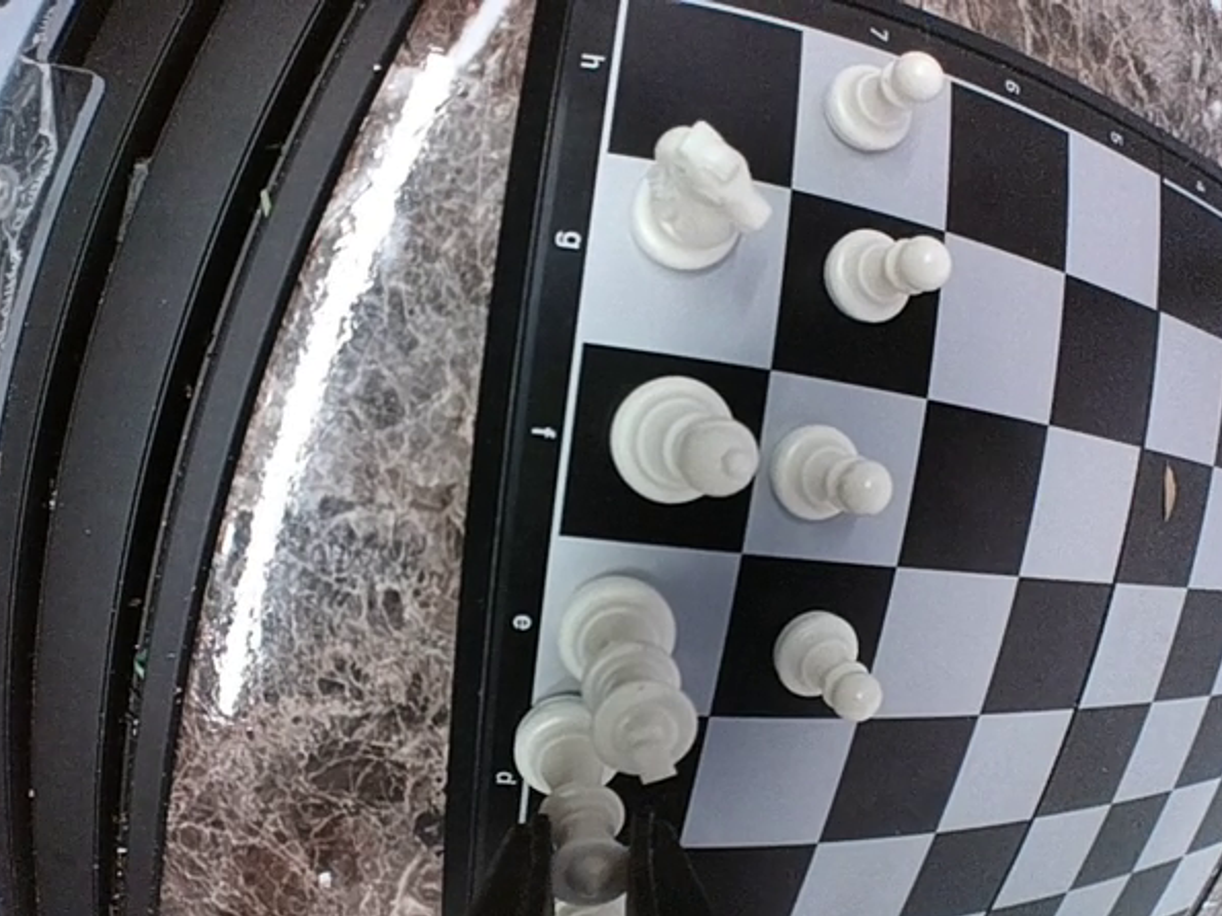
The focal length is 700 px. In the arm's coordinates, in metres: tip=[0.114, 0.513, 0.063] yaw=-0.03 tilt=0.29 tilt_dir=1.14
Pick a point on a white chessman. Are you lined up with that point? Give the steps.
White chessman: at (699, 200)
Spot straight below the gripper: (571, 751)
Offset right in the picture ≈ 0.015 m
Offset up in the picture ≈ 0.090 m
Picture right, in the arm's axes = (cos(yaw), sin(yaw)) = (cos(-0.03), sin(-0.03)) = (1.000, -0.030)
Picture up, in the arm's axes = (-sin(yaw), cos(yaw)) = (0.030, 1.000)
Move = offset right × picture right + offset up × picture up = 0.015 × (1.000, -0.030) + 0.090 × (0.030, 1.000) = (0.018, 0.090) m
Goal = tip + move = (0.114, 0.513) + (0.018, 0.090) = (0.132, 0.603) m
Length of the move = √(0.018² + 0.090²) = 0.092 m
Lined up (within 0.02 m)? 0.092 ≥ 0.02, so no
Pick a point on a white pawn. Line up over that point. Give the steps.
White pawn: at (873, 101)
Spot straight below the gripper: (571, 751)
Offset right in the picture ≈ 0.050 m
Offset up in the picture ≈ 0.114 m
Picture right, in the arm's axes = (cos(yaw), sin(yaw)) = (cos(-0.03), sin(-0.03)) = (1.000, -0.030)
Picture up, in the arm's axes = (-sin(yaw), cos(yaw)) = (0.030, 1.000)
Move = offset right × picture right + offset up × picture up = 0.050 × (1.000, -0.030) + 0.114 × (0.030, 1.000) = (0.053, 0.113) m
Goal = tip + move = (0.114, 0.513) + (0.053, 0.113) = (0.167, 0.626) m
Length of the move = √(0.053² + 0.113²) = 0.125 m
Lined up before moving (within 0.02 m)? 0.125 ≥ 0.02, so no
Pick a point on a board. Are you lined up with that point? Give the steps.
Board: at (1050, 596)
Spot straight below the gripper: (571, 751)
Offset right in the picture ≈ 0.102 m
Offset up in the picture ≈ 0.023 m
Picture right, in the arm's axes = (cos(yaw), sin(yaw)) = (cos(-0.03), sin(-0.03)) = (1.000, -0.030)
Picture up, in the arm's axes = (-sin(yaw), cos(yaw)) = (0.030, 1.000)
Move = offset right × picture right + offset up × picture up = 0.102 × (1.000, -0.030) + 0.023 × (0.030, 1.000) = (0.103, 0.020) m
Goal = tip + move = (0.114, 0.513) + (0.103, 0.020) = (0.217, 0.533) m
Length of the move = √(0.103² + 0.020²) = 0.105 m
Lined up (within 0.02 m)? 0.105 ≥ 0.02, so no
